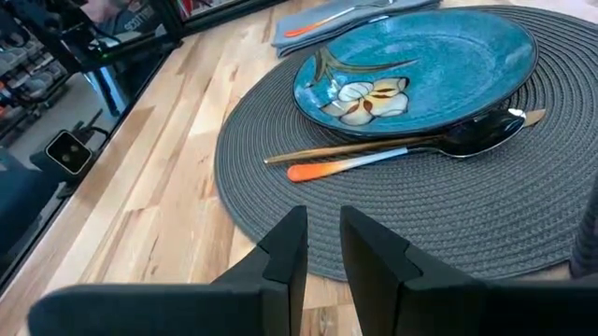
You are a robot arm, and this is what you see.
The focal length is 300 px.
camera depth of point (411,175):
21.8 centimeters.
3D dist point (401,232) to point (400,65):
19.2 centimeters.
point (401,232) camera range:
19.1 centimeters.
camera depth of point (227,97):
38.7 centimeters.
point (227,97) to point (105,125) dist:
20.0 centimeters.
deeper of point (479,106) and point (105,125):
Point (105,125).
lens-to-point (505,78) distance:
23.9 centimeters.
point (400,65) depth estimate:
30.9 centimeters.
